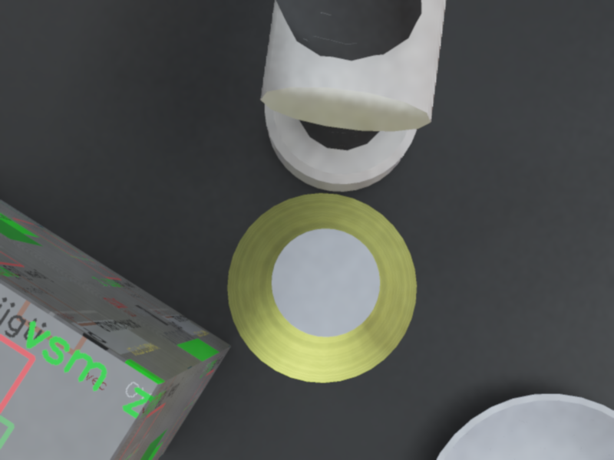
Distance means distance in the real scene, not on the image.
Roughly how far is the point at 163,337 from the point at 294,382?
13.3cm

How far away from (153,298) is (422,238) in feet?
0.45

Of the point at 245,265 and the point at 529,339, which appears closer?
the point at 245,265

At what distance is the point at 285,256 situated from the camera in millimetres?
240

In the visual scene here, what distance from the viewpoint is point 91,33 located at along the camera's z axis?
44.5 centimetres

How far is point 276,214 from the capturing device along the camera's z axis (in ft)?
0.96

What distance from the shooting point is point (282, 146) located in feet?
1.33

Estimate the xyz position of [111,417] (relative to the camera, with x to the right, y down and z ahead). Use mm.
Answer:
(-51, 49, 224)

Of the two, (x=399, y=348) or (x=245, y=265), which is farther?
(x=399, y=348)

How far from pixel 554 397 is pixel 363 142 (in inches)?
5.90

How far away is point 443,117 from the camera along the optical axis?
0.44 meters

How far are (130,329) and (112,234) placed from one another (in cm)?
16.3

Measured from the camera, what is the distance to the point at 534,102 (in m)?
0.44

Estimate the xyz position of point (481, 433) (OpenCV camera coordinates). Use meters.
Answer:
(0.083, 0.097, 0.414)

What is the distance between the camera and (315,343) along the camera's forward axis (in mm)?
269

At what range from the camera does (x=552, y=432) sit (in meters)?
0.42
